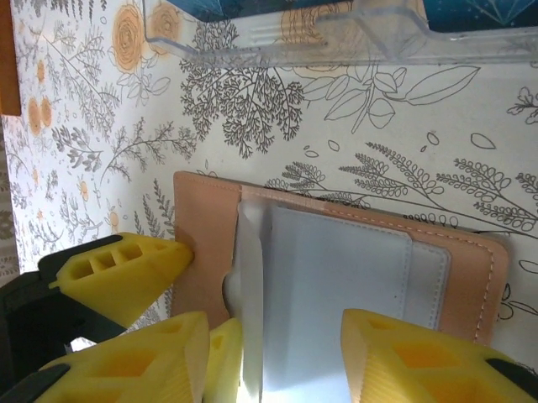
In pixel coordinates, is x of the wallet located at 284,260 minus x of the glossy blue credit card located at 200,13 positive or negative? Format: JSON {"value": "positive"}
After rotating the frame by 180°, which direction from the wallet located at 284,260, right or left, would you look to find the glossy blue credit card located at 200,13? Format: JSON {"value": "right"}
